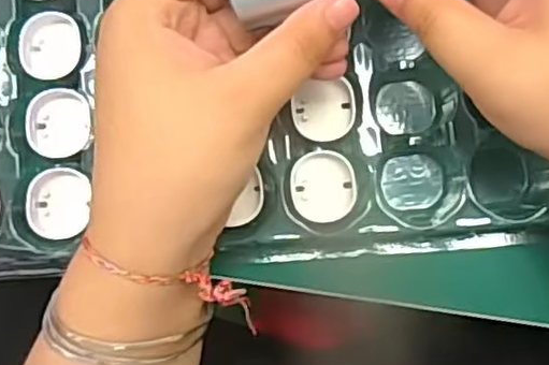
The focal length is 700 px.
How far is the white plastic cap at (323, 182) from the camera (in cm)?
31.1
